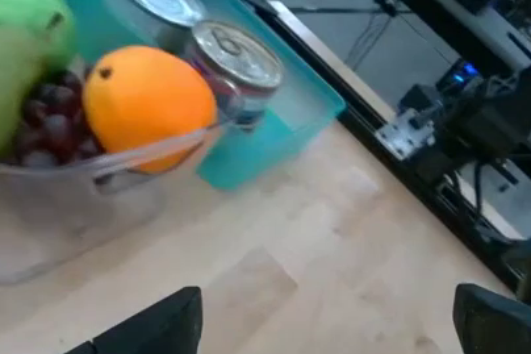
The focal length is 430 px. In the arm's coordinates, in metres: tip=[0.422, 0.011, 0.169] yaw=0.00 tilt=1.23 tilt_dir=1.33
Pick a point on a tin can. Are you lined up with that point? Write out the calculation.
Tin can: pixel (228, 54)
Where the gripper would land if it went straight down: below the picture
Offset right in the picture ≈ -0.023 m
Offset up in the picture ≈ 0.282 m
Picture right, in the arm's axes = (cos(yaw), sin(yaw)) = (cos(0.00), sin(0.00)) = (1.000, 0.000)
Picture up, in the arm's axes = (-sin(yaw), cos(yaw)) = (0.000, 1.000)
Move = offset right × picture right + offset up × picture up = -0.023 × (1.000, 0.000) + 0.282 × (0.000, 1.000) = (-0.023, 0.282) m
Goal = tip + move = (0.422, 0.011) + (-0.023, 0.282) = (0.399, 0.293) m
Distance to move = √((-0.023)² + 0.282²) = 0.283 m
Lined up (within 0.02 m)? 0.283 ≥ 0.02, so no
